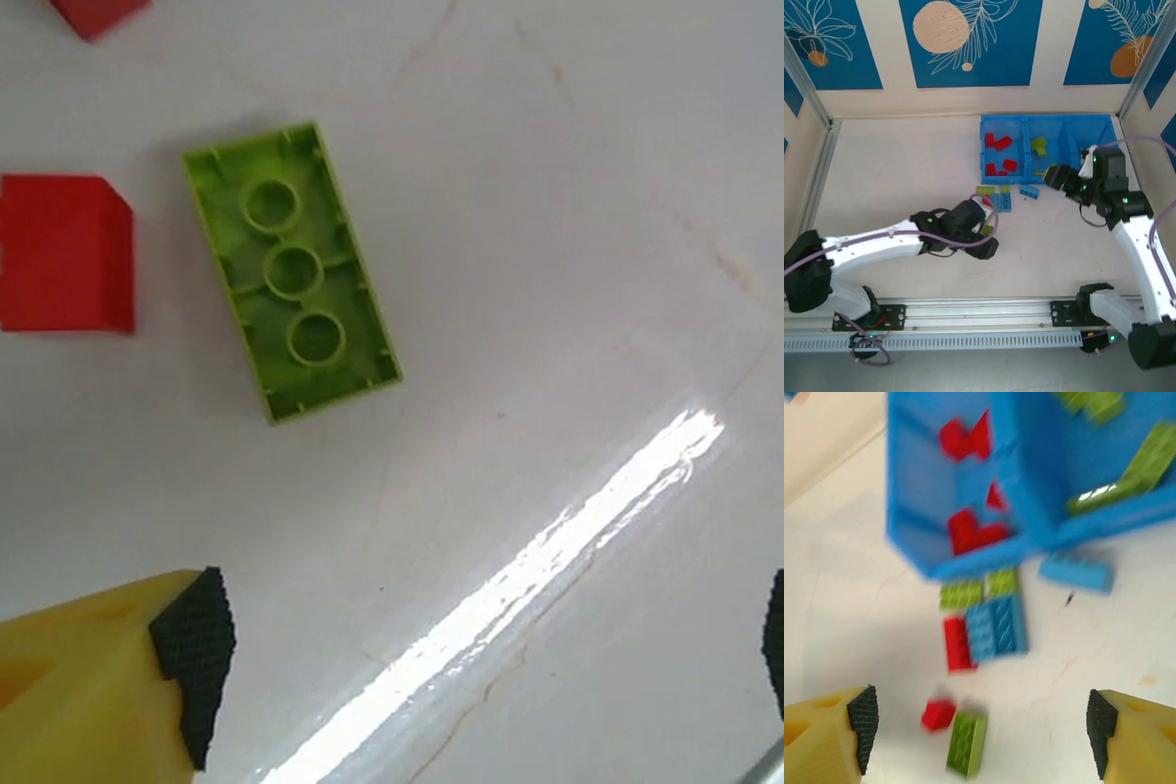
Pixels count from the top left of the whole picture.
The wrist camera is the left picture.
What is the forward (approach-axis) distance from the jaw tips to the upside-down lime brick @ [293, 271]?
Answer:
about 9.2 cm
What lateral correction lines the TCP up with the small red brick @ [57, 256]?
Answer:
left 8.6 cm
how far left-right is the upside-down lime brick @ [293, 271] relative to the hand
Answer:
left 4.6 cm
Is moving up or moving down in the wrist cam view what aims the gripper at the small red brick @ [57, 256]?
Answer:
up
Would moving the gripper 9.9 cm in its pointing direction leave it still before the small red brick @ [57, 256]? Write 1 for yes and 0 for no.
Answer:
0
